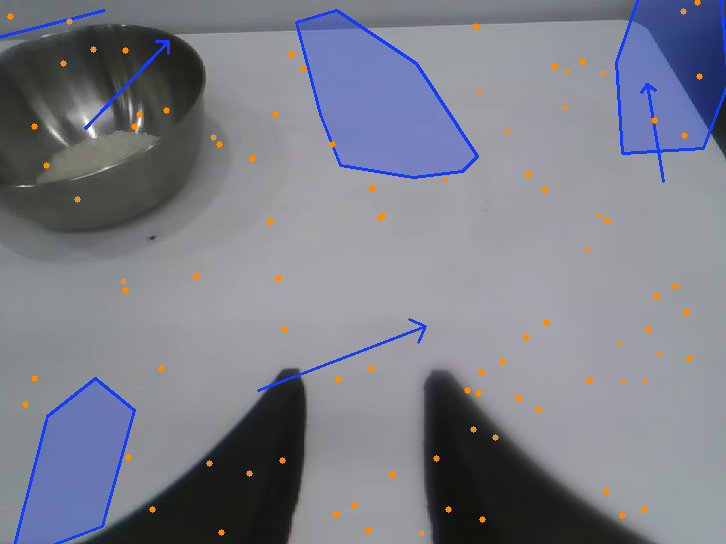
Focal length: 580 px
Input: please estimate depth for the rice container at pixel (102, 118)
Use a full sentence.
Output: Measured from the camera, the rice container at pixel (102, 118) is 532 millimetres away.
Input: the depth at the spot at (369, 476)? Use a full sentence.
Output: The range from the camera to the spot at (369, 476) is 329 millimetres.
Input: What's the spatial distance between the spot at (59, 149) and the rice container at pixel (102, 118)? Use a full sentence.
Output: The distance of the spot at (59, 149) from the rice container at pixel (102, 118) is about 46 millimetres.
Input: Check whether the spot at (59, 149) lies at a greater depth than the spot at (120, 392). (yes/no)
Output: Yes
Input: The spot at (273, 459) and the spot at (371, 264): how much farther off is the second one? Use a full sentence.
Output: The extra depth of the spot at (371, 264) over the spot at (273, 459) is 344 millimetres.
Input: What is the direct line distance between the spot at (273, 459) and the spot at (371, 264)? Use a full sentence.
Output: The actual distance between the spot at (273, 459) and the spot at (371, 264) is close to 345 millimetres.
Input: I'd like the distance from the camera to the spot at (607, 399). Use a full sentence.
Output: The spot at (607, 399) is at a depth of 351 millimetres.
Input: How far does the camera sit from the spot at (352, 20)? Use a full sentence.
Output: As far as I can tell, the spot at (352, 20) is 682 millimetres from the camera.
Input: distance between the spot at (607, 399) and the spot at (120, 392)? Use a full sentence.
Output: As the crow flies, the spot at (607, 399) to the spot at (120, 392) is 301 millimetres.
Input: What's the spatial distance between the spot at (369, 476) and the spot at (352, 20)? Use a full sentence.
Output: Taking depth into account, the spot at (369, 476) and the spot at (352, 20) are 535 millimetres apart.
